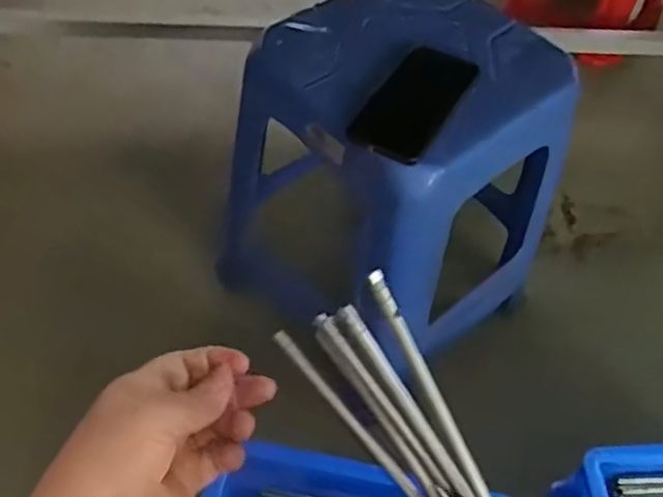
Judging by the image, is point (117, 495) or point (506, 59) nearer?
point (117, 495)

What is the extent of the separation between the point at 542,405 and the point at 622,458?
0.838 meters

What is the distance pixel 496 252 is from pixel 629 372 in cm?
57.0

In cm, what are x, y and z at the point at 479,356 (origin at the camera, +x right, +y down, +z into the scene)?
(35.2, 25.8, 164.1)

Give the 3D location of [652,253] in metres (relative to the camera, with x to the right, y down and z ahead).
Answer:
(0.669, 0.010, 1.435)

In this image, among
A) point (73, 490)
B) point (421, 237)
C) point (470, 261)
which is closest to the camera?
point (73, 490)

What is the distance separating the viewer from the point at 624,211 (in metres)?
1.488

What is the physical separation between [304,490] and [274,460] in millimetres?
44

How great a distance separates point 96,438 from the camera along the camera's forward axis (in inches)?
12.89

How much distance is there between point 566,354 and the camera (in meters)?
1.542

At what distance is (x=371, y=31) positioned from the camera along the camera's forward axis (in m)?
0.740

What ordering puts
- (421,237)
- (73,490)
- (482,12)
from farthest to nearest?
(482,12) > (421,237) > (73,490)

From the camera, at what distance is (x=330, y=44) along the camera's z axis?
0.729m

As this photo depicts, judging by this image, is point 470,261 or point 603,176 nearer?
point 470,261

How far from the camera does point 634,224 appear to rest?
147.1 centimetres

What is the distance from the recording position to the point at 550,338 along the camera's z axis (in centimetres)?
156.5

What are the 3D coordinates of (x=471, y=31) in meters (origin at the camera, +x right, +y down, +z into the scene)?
(0.156, -0.241, 0.762)

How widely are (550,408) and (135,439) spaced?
1.370m

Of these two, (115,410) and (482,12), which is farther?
(482,12)

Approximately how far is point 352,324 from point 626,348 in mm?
1279

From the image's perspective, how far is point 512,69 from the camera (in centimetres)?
73.0

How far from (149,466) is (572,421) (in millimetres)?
1358

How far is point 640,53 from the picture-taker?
1389mm
